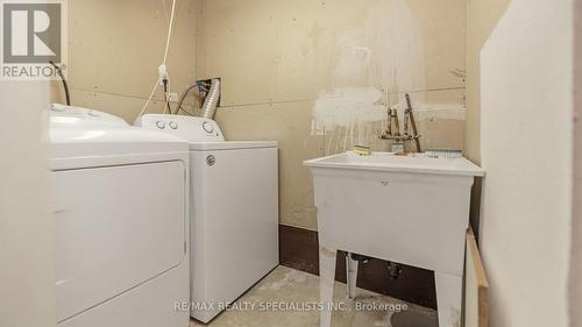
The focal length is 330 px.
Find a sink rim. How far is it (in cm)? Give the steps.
Position in the image: (398, 168)
Edge pixels: (303, 163), (484, 172)
Span in pixels = sqrt((484 - 303)^2 + (172 - 163)^2) = 181 px
Actual span ≈ 60.5 cm
Distance = focal length * actual span / span in pixels = 330 * 60.5 / 181 = 110.3 cm
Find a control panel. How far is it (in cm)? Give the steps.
Position in the image: (183, 127)
Edge pixels: (139, 119), (222, 135)
Span in pixels = sqrt((222 - 139)^2 + (135 - 119)^2) = 85 px
Actual span ≈ 50.9 cm
Distance = focal length * actual span / span in pixels = 330 * 50.9 / 85 = 197.6 cm
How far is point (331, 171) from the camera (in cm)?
127.0
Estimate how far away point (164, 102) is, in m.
2.181
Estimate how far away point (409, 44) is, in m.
1.674
